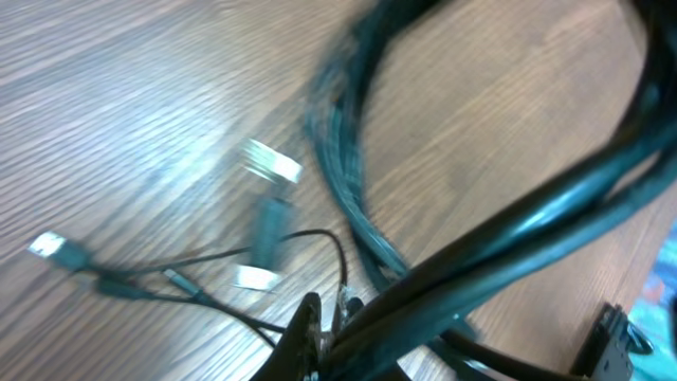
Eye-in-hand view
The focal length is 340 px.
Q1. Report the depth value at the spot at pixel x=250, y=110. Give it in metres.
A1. 0.289 m

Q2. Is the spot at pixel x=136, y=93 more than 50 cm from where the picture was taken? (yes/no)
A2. no

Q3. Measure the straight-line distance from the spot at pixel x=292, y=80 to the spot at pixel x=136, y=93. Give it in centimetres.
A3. 12.4 cm

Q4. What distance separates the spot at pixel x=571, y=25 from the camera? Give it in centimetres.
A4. 52.7 cm

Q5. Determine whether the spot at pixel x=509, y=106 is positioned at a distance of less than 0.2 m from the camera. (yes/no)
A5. no

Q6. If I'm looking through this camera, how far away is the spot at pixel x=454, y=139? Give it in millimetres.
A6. 392 mm

